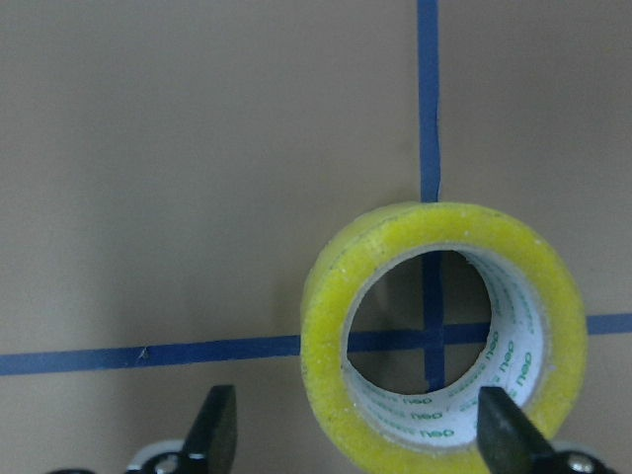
To aim directly at the tape @ (389,432), the end effector must shift, in its own camera frame, down.
Projected onto the approach axis, the distance from the fingertips to the tape @ (389,432) comes to 0.6 inches.
Relative to the jaws, the side-to-side position of the tape @ (389,432) is 0.6 inches to the right.
